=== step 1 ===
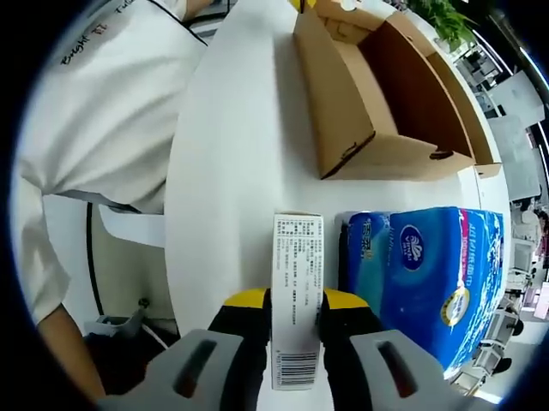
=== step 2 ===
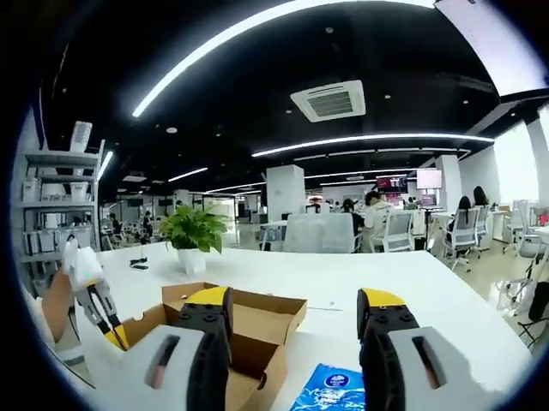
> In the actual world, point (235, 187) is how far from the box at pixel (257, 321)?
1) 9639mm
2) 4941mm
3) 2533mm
2
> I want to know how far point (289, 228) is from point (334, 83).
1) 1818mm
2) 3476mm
1
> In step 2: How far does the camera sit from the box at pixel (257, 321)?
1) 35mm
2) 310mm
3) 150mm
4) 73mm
2
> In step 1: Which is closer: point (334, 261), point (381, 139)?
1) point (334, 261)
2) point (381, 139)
2
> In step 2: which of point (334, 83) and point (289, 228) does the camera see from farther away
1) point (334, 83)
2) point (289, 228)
1
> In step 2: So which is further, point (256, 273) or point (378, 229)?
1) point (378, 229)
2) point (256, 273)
1
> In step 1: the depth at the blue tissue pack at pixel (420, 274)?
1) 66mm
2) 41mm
1
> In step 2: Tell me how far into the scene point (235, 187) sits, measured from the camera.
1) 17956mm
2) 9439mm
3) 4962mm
3
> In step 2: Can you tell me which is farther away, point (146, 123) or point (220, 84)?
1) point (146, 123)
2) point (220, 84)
1
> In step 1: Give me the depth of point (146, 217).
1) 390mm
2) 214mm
2
